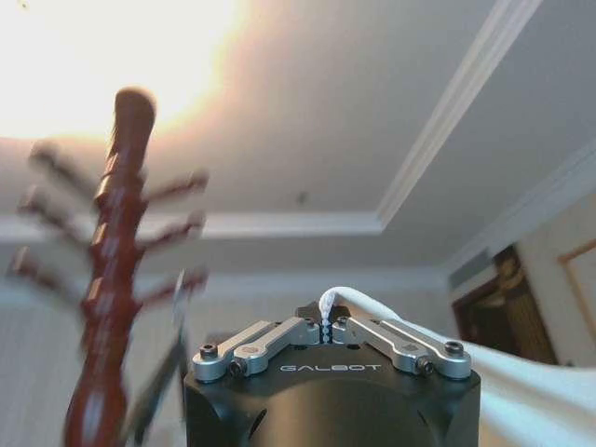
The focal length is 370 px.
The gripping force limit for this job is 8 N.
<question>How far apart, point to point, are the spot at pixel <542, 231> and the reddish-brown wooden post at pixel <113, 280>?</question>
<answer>9.5 ft.</answer>
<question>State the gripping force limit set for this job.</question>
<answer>The gripping force limit is 8 N.</answer>
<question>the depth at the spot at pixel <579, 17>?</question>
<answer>4.8 ft.</answer>
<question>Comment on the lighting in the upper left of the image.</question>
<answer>Very bright and overexposed</answer>
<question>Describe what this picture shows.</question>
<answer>A black and silver robot gripper holds the edge of a white material in a room, with a reddish-brown wooden stand with pegs on the left and a pale ceiling above.</answer>
